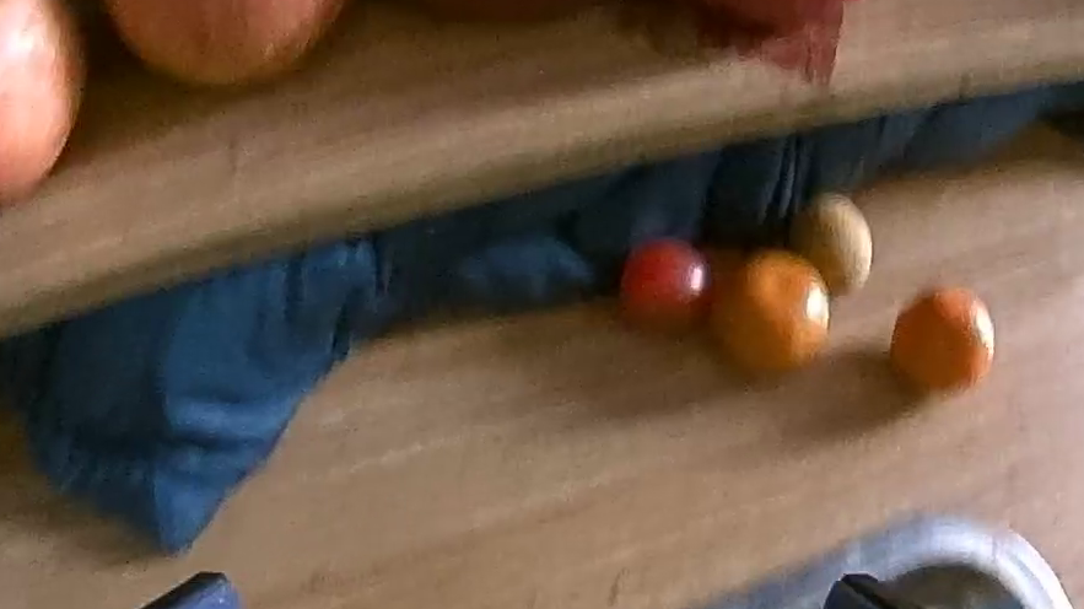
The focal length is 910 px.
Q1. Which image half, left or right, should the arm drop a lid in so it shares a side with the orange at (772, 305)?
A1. Right.

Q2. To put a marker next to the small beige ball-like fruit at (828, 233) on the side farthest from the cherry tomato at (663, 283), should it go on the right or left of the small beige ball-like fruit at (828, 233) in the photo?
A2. Right.

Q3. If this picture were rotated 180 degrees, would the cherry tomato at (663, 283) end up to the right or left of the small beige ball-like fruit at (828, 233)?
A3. Right.

